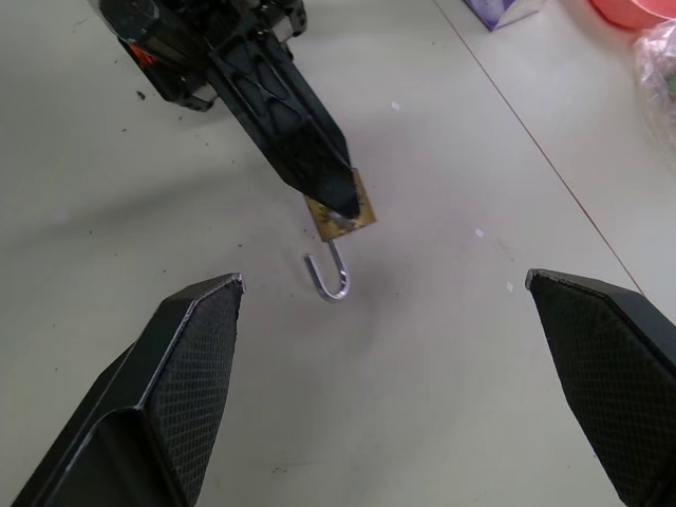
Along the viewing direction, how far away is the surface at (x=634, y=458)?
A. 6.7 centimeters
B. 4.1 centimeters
A. 6.7 centimeters
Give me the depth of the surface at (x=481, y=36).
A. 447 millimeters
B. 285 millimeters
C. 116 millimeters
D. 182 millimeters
B. 285 millimeters
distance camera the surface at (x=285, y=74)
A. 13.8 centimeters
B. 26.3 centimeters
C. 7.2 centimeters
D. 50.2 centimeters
A. 13.8 centimeters
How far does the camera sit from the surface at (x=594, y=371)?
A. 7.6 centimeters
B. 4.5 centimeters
A. 7.6 centimeters
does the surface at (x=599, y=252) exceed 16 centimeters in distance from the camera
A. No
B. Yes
B. Yes
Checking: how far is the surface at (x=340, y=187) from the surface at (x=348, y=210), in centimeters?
1.1 centimeters
